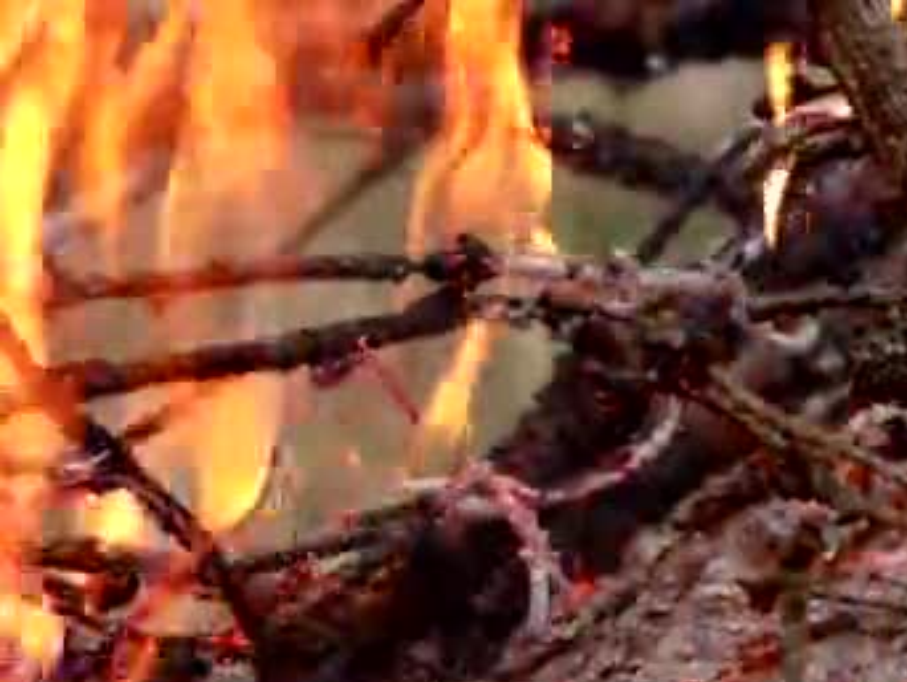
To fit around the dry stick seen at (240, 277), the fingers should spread 0.7 cm.
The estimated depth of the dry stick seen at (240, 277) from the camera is 101.3 cm.
